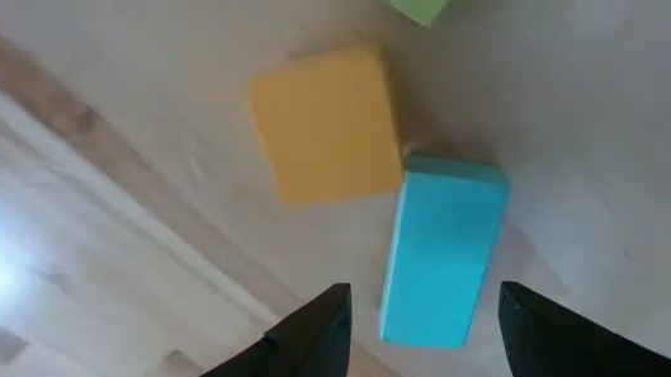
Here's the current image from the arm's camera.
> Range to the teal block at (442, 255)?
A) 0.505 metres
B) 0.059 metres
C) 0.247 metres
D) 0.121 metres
D)
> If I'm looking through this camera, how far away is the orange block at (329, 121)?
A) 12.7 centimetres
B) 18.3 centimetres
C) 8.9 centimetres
C)
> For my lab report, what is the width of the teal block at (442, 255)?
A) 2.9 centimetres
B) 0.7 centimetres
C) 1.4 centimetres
A)
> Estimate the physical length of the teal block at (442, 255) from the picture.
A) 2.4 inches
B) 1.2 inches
A)
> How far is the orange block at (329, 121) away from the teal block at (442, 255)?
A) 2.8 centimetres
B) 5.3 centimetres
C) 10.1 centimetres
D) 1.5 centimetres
B)
